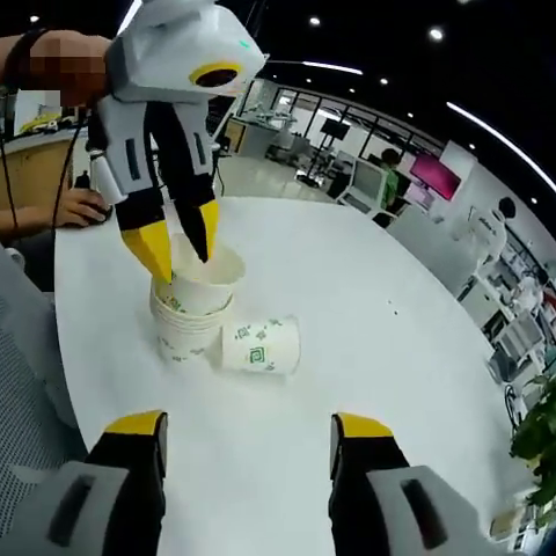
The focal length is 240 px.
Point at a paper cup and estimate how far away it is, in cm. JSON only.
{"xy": [264, 346], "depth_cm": 24.9}
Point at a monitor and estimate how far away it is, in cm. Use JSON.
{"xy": [429, 170], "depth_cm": 183.4}
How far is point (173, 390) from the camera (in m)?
0.236
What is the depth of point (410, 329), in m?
0.464
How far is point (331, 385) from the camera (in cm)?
30.1
